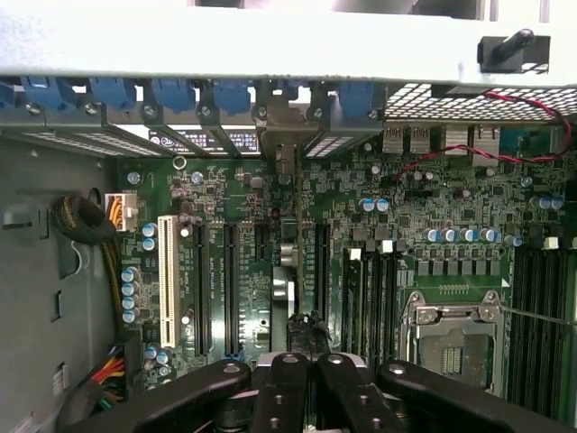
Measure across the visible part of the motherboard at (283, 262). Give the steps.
Real size ≈ 28.3 cm
Endpoints: (122, 259), (528, 268)
Size in the image = √((528 − 122)² + (268 − 259)²) = 406 px
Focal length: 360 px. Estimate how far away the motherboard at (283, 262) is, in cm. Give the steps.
Distance = focal length × real size / size in the image = 360 × 28.3 / 406 = 25.1 cm
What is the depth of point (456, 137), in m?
0.216
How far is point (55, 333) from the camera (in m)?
0.179
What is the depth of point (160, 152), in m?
0.216
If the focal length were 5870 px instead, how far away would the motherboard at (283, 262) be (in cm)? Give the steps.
Distance = focal length × real size / size in the image = 5870 × 28.3 / 406 = 409.2 cm
